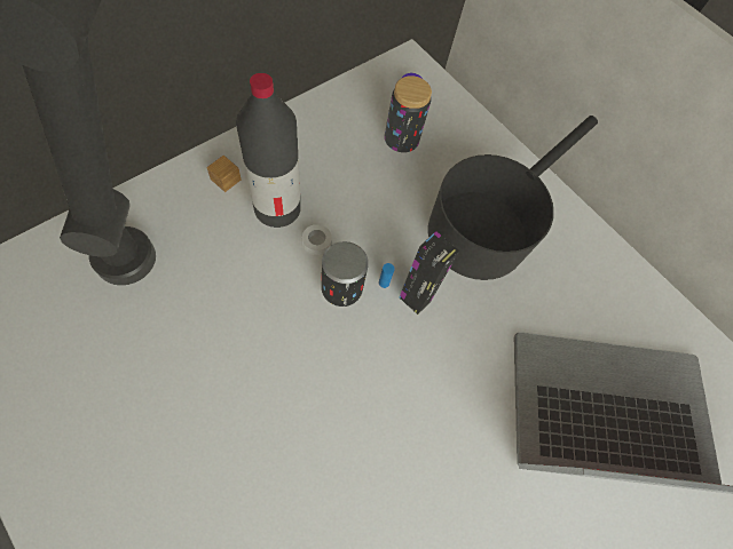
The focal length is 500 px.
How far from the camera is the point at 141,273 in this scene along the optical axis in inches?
33.12

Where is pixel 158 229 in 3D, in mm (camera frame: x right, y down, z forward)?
(-376, -82, 900)

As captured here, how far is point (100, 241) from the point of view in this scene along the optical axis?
0.722 m

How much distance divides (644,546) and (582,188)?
79.5 cm

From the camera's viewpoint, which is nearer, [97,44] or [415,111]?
[415,111]

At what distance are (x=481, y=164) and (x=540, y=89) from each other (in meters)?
0.399

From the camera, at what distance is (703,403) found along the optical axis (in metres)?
0.845

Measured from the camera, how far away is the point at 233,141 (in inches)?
39.25

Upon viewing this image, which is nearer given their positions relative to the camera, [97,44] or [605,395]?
[605,395]

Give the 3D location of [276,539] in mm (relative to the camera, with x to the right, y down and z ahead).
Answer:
(-129, 380, 712)

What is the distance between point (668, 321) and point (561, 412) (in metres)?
0.293

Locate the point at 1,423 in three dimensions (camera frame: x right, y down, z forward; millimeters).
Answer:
(-544, 223, 742)

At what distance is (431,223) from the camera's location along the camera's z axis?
919 millimetres

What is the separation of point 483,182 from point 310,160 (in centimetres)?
34.3

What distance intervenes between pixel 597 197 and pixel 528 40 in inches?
15.82

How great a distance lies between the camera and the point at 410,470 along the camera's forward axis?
0.767 metres

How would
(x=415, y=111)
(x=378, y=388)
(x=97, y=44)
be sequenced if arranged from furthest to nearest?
(x=97, y=44) → (x=415, y=111) → (x=378, y=388)

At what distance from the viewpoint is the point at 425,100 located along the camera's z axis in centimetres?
90.1

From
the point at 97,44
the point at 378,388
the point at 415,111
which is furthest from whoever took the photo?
the point at 97,44

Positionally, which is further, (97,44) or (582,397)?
(97,44)

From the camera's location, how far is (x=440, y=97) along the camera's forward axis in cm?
109.8

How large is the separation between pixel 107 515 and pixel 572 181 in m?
1.184

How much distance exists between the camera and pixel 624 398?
0.835 m
